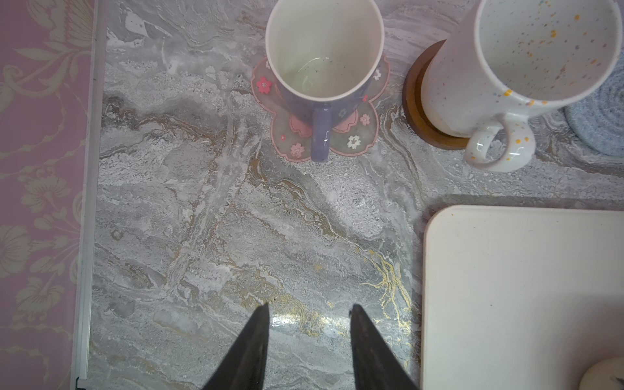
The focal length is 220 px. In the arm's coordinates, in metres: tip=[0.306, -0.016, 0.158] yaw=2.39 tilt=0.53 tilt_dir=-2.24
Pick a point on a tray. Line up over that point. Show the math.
Tray: pixel (524, 286)
Spot straight below the gripper: (314, 248)
Error right in the picture ~ 0.217 m
Error up in the picture ~ -0.036 m
Picture right, in the arm's axes = (cos(yaw), sin(yaw)) = (cos(2.39), sin(2.39)) = (-0.731, 0.683)
Picture up, in the arm's axes = (-sin(yaw), cos(yaw)) = (-0.683, -0.731)
Move = error right * picture right + error up * picture up = 0.217 * (-0.731, 0.683) + (-0.036) * (-0.683, -0.731) = (-0.134, 0.175) m
New position = tip + move = (0.306, -0.016) + (-0.134, 0.175) = (0.172, 0.159) m
Length of the move = sqrt((-0.134)**2 + 0.175**2) = 0.220 m
Lined up before the move (within 0.02 m)? 0.220 >= 0.02, so no
